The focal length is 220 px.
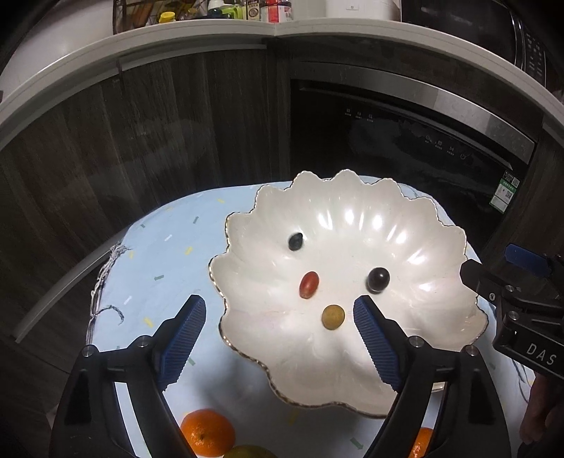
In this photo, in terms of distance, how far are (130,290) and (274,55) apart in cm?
60.6

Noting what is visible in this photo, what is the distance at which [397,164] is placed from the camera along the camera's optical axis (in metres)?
0.41

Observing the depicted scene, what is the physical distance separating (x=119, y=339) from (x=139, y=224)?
202 millimetres

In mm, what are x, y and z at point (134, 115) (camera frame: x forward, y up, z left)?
(285, 231, 263)

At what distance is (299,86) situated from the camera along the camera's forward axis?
1.470 ft

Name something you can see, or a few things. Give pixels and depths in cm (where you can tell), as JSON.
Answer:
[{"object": "dark grape", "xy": [378, 279], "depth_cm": 20.7}, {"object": "pale blue cloth", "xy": [169, 268], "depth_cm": 25.8}, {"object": "red oval tomato", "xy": [309, 284], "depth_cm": 21.8}, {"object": "blueberry", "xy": [295, 241], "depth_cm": 26.1}, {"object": "bright orange", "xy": [207, 436]}, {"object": "round yellowish-green fruit", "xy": [333, 317], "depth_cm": 18.8}]

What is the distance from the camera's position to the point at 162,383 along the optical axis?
0.188 feet

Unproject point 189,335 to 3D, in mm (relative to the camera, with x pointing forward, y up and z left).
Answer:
(87, -44, 40)

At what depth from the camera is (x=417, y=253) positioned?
0.24 metres

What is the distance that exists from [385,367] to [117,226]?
499 millimetres

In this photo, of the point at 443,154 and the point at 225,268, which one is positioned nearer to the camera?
the point at 225,268

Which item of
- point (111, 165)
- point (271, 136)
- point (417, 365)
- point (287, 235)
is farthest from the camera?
point (271, 136)

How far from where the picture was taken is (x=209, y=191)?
0.38 m

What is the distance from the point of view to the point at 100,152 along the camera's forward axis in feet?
0.89

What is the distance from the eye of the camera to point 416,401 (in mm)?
41

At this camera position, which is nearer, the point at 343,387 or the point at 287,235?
the point at 343,387

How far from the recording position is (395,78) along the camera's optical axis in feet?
0.93
